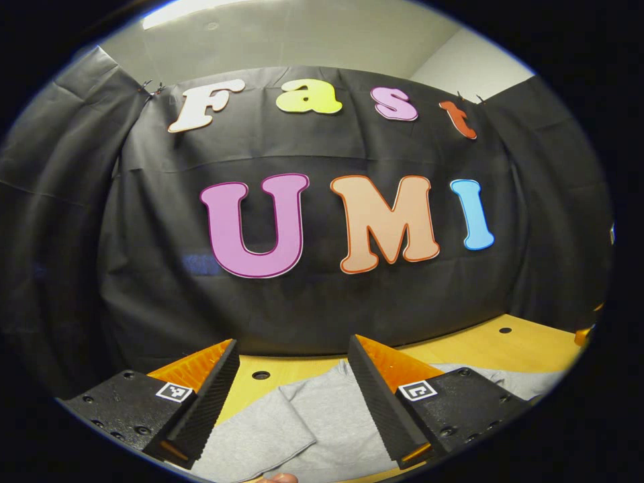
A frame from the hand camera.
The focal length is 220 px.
So how far away from us is the point at (331, 97) in this picture, in cm?
Roughly 63 cm
distance from the point at (301, 359) to the point at (331, 97), in cm?
Roughly 103 cm
How far away does the point at (169, 371) sit from the point where this was shot, in cm?
Roughly 7 cm
Estimate the distance from the camera to the point at (301, 335). [cm]
Roughly 59 cm
